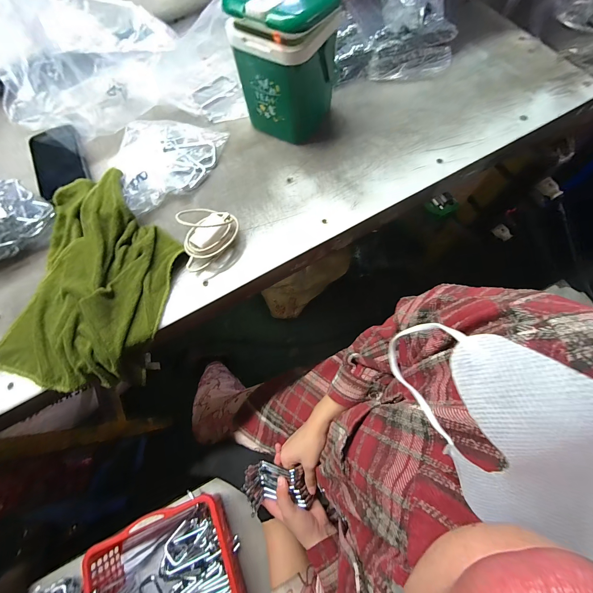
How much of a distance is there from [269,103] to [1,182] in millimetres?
397

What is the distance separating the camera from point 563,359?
5.43 inches

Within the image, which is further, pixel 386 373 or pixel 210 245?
pixel 386 373

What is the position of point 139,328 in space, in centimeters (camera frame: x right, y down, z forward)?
(-20.6, 4.2, 36.8)

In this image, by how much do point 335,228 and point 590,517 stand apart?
0.352 metres

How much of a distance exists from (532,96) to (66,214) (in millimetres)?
763

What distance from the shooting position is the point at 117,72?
425 millimetres

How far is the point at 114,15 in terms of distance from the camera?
1.091ft

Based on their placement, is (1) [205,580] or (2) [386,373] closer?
(2) [386,373]

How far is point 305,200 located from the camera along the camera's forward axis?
0.417 metres

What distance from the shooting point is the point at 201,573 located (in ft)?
1.726

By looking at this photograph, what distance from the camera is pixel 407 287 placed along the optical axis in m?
1.193

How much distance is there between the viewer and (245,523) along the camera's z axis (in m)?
0.590

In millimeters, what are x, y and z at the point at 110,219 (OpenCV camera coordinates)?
(-264, -108, 395)

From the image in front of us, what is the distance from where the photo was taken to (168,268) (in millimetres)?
384

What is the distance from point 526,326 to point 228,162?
1.468 ft

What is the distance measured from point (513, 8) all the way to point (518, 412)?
0.923 meters

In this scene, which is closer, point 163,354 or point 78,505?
point 78,505

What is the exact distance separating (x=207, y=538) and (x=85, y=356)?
1.505ft

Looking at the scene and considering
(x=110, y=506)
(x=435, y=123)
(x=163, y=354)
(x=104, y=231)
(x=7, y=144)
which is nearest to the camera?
(x=104, y=231)

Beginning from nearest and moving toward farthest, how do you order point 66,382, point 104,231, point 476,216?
1. point 66,382
2. point 104,231
3. point 476,216

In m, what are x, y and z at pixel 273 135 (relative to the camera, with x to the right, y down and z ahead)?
(-0.038, -0.263, 0.459)

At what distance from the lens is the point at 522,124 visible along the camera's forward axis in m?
0.434
